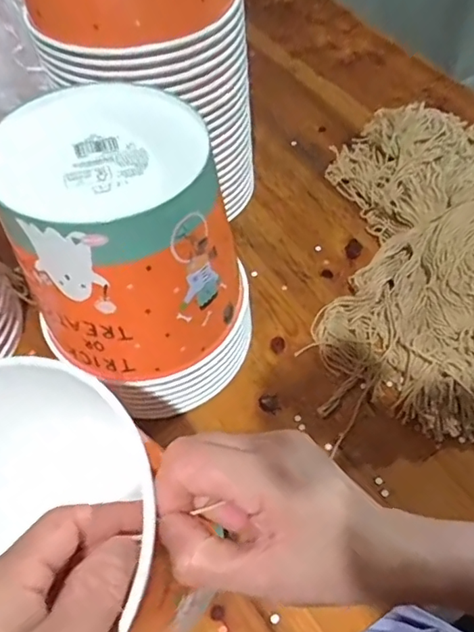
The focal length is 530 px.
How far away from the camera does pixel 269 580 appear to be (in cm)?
20.4

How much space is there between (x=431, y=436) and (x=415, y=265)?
0.529 ft

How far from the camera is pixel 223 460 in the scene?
8.38 inches

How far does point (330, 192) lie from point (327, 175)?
25 millimetres

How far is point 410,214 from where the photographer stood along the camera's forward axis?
0.48 meters

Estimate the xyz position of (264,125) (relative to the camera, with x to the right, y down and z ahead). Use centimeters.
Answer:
(3.4, -21.2, 63.3)

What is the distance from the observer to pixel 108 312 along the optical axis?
1.107 ft

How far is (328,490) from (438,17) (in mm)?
1579

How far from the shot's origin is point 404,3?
1.49 meters

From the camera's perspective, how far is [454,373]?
0.40 meters

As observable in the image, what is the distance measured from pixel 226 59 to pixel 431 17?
49.85 inches

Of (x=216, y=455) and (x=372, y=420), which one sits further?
(x=372, y=420)

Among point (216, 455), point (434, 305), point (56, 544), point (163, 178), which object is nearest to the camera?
point (56, 544)

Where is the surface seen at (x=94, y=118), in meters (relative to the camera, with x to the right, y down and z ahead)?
(-0.087, -0.121, 0.364)

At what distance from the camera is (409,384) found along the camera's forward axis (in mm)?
408

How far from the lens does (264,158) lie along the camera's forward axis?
605 millimetres

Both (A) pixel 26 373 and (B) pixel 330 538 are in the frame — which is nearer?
(B) pixel 330 538

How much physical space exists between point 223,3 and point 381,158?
21.8cm

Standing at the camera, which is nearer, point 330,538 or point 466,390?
point 330,538

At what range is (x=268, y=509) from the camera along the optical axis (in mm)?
204

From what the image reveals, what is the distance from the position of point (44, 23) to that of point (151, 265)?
0.21 m

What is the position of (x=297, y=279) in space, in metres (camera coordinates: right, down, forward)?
(0.058, -0.033, 0.501)

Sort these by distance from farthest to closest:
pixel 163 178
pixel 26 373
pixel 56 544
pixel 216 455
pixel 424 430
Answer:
pixel 424 430
pixel 163 178
pixel 26 373
pixel 216 455
pixel 56 544
